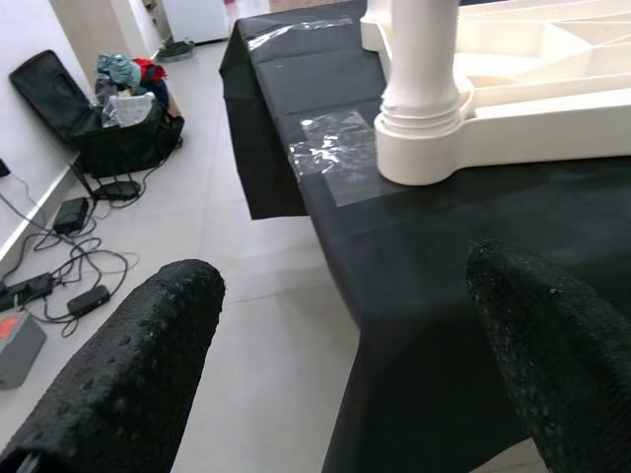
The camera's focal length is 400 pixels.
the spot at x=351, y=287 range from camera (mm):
198
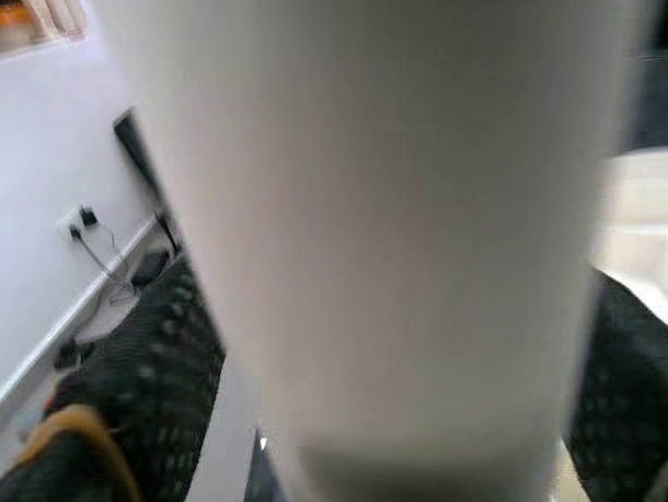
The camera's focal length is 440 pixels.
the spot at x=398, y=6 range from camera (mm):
42
